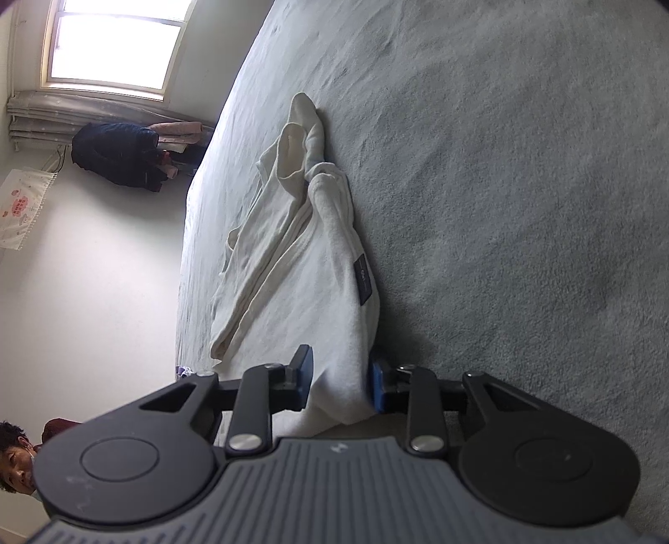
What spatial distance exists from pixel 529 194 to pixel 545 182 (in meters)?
0.011

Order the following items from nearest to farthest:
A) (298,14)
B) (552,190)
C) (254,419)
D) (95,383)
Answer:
(254,419)
(552,190)
(298,14)
(95,383)

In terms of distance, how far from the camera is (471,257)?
152 millimetres

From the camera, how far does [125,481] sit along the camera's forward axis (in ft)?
0.131

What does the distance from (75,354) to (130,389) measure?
1.552 feet

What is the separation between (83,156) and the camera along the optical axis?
1866mm

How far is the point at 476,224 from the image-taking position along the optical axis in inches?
5.98

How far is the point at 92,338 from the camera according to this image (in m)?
1.605

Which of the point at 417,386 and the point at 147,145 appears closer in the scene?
the point at 417,386

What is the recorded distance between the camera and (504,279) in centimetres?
13.4

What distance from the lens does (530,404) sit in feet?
0.222

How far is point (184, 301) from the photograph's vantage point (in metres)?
1.325

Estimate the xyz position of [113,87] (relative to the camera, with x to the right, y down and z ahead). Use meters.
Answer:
(-1.977, -1.679, 1.817)

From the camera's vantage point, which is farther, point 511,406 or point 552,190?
point 552,190

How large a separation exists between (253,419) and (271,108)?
607 mm

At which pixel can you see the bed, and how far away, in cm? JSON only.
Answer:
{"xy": [502, 188], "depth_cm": 13.9}

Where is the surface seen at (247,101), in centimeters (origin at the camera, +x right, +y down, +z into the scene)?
(-26.8, -52.9, 80.3)

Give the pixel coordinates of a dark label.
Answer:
(363, 281)

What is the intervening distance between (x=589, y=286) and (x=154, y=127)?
9.398 ft
